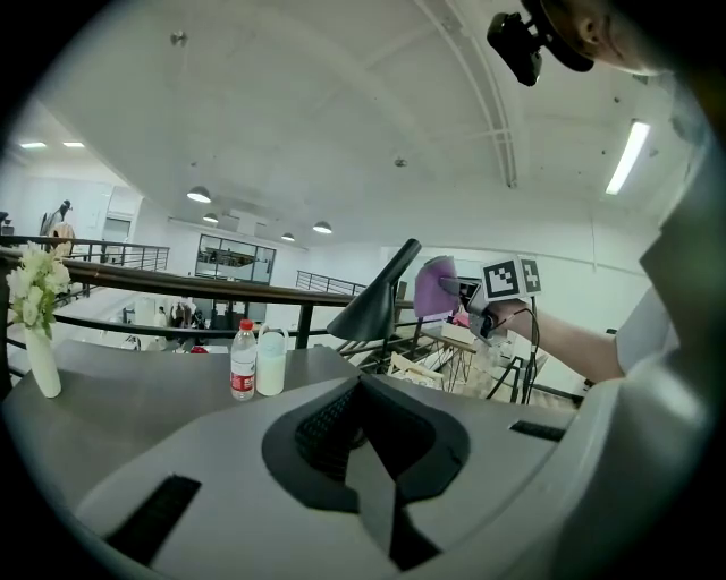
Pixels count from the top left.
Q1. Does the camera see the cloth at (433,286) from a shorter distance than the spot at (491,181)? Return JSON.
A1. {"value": true}

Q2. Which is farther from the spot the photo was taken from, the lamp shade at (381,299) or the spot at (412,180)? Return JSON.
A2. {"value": "spot at (412,180)"}

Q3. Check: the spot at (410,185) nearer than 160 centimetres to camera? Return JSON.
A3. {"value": false}

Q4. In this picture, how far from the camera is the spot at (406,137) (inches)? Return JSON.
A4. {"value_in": 85.0}

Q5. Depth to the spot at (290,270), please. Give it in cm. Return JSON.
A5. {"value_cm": 667.1}

